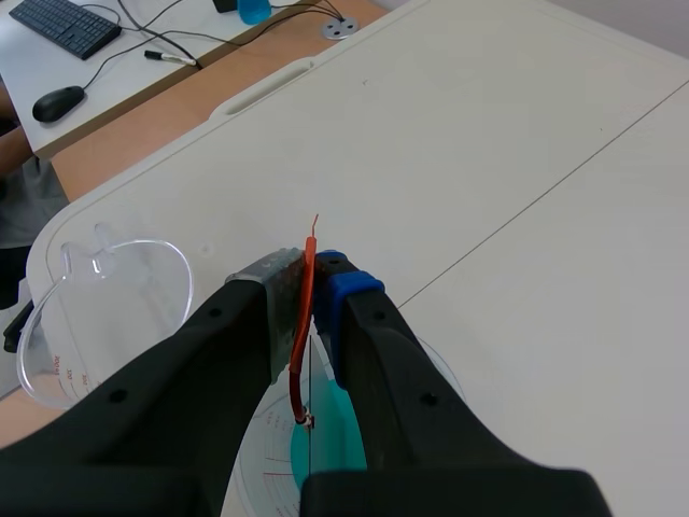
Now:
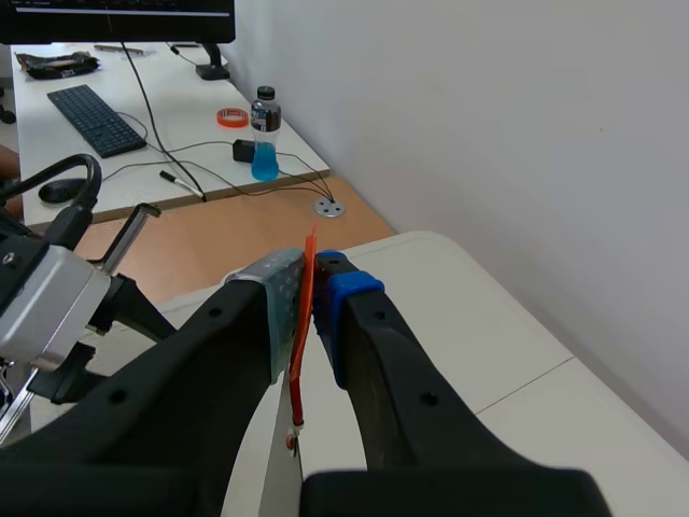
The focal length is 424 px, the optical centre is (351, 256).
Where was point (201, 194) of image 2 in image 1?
[194, 61]
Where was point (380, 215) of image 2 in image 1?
hidden
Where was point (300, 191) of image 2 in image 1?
[302, 16]
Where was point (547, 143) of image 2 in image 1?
out of view
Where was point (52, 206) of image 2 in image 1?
[51, 125]
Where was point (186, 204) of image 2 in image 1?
[181, 78]
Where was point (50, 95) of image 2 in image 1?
[12, 13]
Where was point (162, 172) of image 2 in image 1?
[146, 53]
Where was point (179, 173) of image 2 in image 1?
[164, 47]
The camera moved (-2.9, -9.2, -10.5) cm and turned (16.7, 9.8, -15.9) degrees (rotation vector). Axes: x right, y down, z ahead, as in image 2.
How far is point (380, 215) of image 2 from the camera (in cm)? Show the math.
Same point in image 1: hidden, so can't triangulate
Estimated depth ≈ 102.0 cm
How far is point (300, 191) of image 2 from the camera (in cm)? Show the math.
Same point in image 1: (302, 16)
Lens distortion: small
Corrected for the turn = (302, 16) rotated by (-16.7, -9.8, 15.9) degrees = (283, 142)
Parallax in y = 142 - 191 = -49 px
Pixels from centre = 142 - 256 = -114 px
Depth = (focal length * move down - pixels from centre * move ahead) / parallax = (424 * (-9.2) - (-114) * (-10.5)) / (-49) = (-3900.8 - 1197) / (-49) = -5097.8 / (-49) = 104.0 cm
